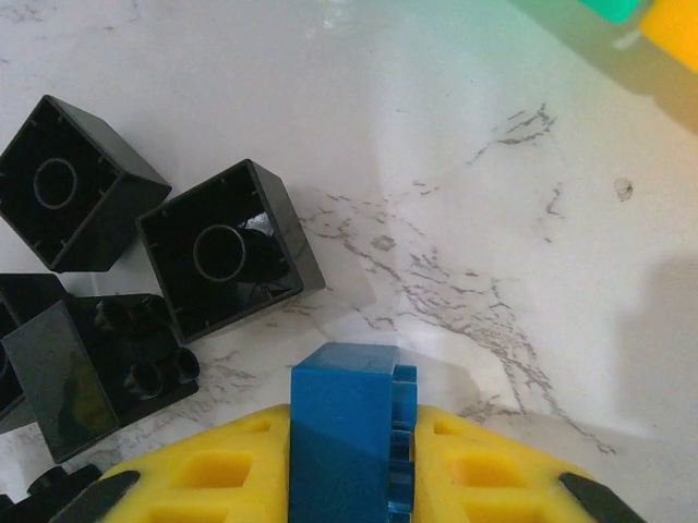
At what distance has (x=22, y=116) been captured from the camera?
0.14 m

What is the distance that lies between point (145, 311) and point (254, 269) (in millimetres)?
36

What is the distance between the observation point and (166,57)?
0.12m

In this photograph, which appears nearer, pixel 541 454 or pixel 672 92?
pixel 541 454

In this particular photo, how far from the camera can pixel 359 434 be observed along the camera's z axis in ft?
0.26

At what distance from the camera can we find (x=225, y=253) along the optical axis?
102 millimetres

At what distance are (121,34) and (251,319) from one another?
0.10 meters

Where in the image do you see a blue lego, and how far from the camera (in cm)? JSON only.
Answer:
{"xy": [340, 409], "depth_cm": 8.0}

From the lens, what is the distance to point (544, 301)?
0.334 feet

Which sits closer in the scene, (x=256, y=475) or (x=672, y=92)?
(x=256, y=475)

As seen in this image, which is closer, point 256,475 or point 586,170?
point 256,475

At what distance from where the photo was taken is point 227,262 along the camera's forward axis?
0.333 feet

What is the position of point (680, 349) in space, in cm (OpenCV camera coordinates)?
(7.4, 1.9, 9.5)

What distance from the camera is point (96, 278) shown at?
0.419ft

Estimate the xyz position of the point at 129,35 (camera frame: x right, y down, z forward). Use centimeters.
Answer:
(-6.6, -6.9, 12.8)

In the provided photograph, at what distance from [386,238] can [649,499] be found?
85mm

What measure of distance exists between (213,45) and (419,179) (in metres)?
0.07

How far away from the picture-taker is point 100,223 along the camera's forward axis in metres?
0.11
